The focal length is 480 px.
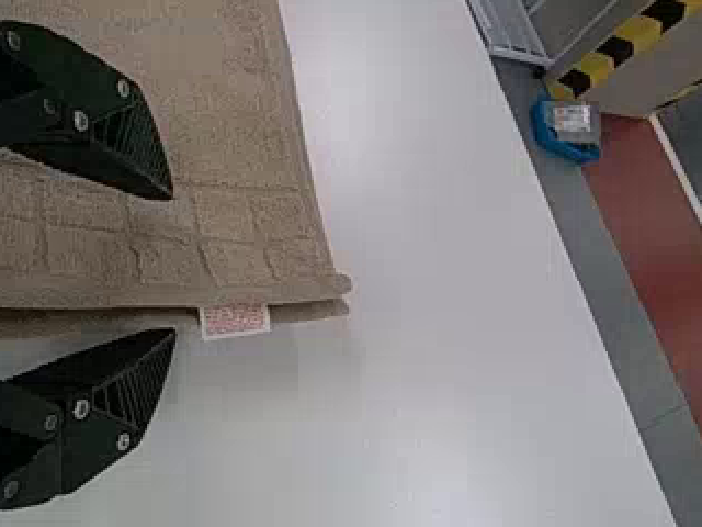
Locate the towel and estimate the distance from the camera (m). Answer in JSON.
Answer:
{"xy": [91, 231], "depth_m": 0.189}

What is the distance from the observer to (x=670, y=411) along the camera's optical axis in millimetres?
1715

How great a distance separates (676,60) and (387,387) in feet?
8.036

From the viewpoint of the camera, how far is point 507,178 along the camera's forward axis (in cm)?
35.9

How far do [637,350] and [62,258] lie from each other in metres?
1.986

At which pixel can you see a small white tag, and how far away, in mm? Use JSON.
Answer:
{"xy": [233, 319], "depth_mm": 201}

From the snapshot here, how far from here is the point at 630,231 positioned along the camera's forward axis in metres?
2.062

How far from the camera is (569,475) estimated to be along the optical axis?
27.8 centimetres

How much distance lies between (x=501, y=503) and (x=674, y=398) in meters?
1.909

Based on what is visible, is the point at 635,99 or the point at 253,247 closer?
the point at 253,247

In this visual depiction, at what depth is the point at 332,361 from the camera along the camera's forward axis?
0.232m

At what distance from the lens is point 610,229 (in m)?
1.985

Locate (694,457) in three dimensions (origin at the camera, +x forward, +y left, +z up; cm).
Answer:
(168.0, -120.3, -68.1)

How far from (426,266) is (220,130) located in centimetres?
13.9

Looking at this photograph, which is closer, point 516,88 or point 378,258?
point 378,258

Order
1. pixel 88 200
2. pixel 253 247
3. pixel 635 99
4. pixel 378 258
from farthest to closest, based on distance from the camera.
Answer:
1. pixel 635 99
2. pixel 378 258
3. pixel 253 247
4. pixel 88 200

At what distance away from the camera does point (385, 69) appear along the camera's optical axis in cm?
33.9

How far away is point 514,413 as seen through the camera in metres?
0.275

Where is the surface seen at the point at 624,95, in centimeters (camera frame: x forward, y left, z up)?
(222.7, -127.5, 78.5)
